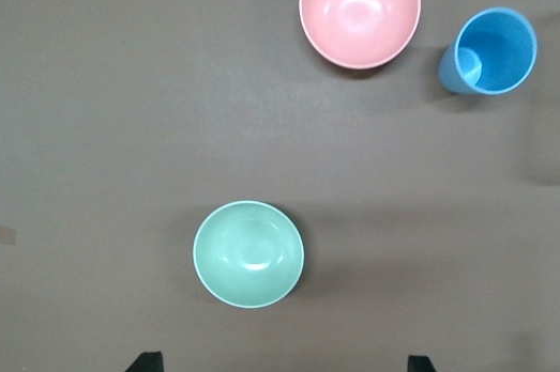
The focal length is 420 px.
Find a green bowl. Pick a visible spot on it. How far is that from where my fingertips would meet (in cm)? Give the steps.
Where the fingertips would meet: at (289, 364), depth ≈ 16.4 cm
Green bowl: at (247, 251), depth ≈ 54.6 cm
Forward = object depth - fingertip depth = 54.6 - 16.4 = 38.2 cm
Right of the fingertips ≈ -7.9 cm
Down from the fingertips ≈ -0.9 cm
Distance = sqrt(forward^2 + right^2 + down^2) = sqrt(38.2^2 + (-7.9)^2 + (-0.9)^2) = 39.0 cm
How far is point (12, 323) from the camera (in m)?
0.568
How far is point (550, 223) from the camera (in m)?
0.546
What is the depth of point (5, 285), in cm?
56.0
